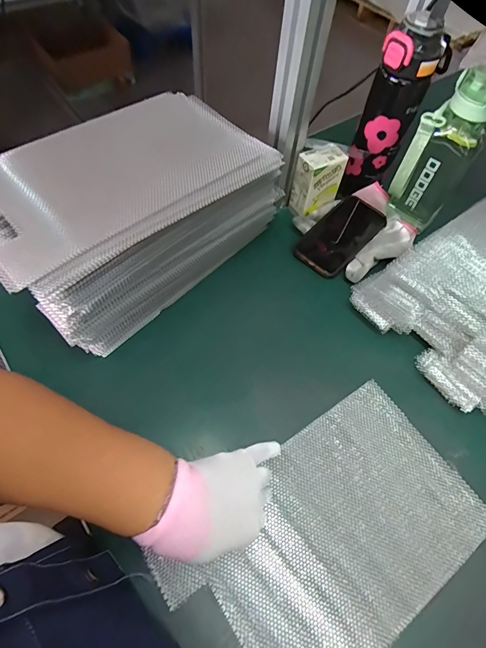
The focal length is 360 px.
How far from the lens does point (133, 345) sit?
19.09 inches

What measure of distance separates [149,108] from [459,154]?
46.4cm

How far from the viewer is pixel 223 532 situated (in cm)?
29.4

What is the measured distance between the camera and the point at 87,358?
1.516ft

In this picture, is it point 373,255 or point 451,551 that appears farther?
point 373,255

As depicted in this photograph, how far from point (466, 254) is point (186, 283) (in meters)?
0.386

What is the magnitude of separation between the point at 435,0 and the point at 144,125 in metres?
0.455

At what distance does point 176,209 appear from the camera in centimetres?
42.3

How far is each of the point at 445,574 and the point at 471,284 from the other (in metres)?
0.333

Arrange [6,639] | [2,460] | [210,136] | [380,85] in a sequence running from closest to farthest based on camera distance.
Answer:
1. [6,639]
2. [2,460]
3. [380,85]
4. [210,136]

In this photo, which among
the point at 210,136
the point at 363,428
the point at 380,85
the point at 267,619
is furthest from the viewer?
the point at 210,136

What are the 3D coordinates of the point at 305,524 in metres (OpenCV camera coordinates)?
(0.067, 0.214, 0.387)

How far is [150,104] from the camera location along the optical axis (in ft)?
1.858

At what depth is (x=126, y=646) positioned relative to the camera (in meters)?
0.222

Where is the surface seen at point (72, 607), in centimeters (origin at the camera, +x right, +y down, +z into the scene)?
(-10.4, 17.2, 22.1)

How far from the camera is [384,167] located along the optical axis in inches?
23.67

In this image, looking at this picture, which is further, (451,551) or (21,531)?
(451,551)

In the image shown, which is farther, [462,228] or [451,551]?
[462,228]

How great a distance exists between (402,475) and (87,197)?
0.611 m

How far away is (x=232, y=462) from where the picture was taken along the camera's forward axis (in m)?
0.330

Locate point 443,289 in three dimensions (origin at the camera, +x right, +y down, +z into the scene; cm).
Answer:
(26.0, -4.4, 46.9)

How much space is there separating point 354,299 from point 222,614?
1.306 ft

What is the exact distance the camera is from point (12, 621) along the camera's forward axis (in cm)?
19.1
